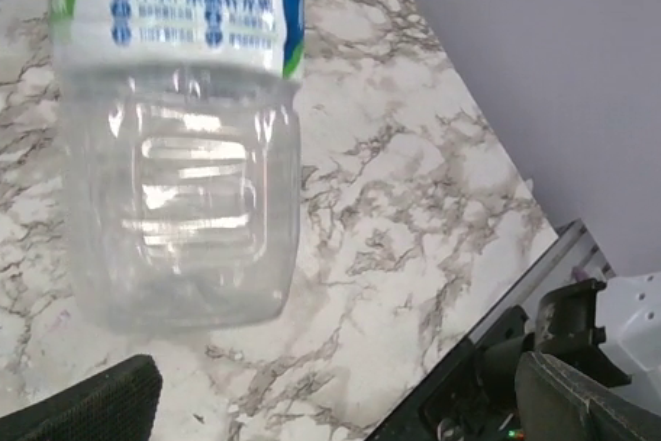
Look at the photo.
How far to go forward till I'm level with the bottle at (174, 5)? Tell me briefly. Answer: Looks like 68 millimetres.
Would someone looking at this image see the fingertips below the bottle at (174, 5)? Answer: Yes.
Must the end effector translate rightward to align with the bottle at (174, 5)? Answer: No
